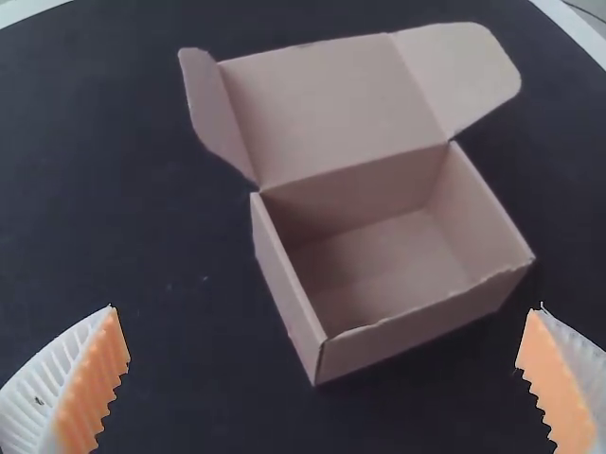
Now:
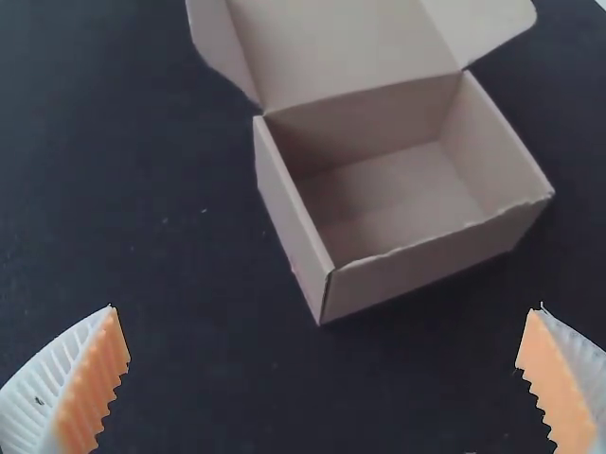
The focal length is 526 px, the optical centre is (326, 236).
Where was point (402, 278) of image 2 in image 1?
[391, 343]
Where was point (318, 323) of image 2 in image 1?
[313, 384]
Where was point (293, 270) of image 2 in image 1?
[289, 334]
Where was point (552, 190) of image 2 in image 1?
[533, 256]
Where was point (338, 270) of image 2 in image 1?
[330, 340]
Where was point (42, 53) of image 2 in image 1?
[44, 113]
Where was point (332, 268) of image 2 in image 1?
[325, 338]
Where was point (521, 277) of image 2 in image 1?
[506, 337]
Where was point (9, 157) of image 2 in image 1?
[16, 218]
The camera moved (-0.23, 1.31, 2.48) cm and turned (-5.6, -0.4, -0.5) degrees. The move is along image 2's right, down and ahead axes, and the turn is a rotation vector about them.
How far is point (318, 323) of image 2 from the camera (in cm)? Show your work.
In image 1: (313, 384)
Lens distortion: too large to triangulate
Depth ≈ 36.3 cm
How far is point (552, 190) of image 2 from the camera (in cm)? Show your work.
In image 1: (533, 256)
Lens distortion: too large to triangulate
Depth ≈ 33.0 cm
